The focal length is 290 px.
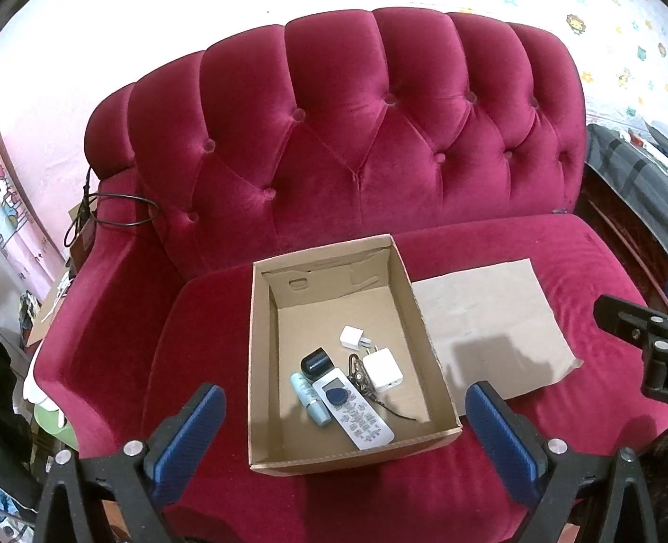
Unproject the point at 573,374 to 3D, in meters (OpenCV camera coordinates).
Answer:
(0.380, 0.151, 0.324)

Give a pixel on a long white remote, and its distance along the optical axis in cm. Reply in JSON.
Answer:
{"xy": [352, 411], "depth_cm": 34.8}

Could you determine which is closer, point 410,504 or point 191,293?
point 410,504

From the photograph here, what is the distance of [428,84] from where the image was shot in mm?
472

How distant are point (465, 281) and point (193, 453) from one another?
49.0cm

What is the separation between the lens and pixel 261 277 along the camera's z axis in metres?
0.439

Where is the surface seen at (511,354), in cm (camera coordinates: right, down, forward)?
(27.2, 12.1, 37.3)

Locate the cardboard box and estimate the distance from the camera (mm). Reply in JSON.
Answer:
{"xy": [260, 352], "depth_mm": 351}

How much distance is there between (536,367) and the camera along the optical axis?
347mm

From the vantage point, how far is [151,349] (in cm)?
48.6

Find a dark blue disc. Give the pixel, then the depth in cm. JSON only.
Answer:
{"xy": [336, 393], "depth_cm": 36.7}

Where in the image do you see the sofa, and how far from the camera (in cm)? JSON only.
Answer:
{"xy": [348, 163], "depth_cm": 53.7}

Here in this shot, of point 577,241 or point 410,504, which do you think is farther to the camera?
point 577,241

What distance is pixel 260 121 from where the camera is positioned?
1.653 feet

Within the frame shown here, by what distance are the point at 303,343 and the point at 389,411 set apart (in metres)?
0.175

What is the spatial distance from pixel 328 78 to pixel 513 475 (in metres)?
0.595

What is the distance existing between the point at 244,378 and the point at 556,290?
577 millimetres

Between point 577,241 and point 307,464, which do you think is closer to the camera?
point 307,464

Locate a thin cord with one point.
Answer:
(359, 374)

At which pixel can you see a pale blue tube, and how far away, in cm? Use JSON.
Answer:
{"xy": [309, 398], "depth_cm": 36.6}

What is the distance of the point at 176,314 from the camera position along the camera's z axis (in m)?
0.560

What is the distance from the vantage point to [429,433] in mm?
323

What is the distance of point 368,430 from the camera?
0.324 metres
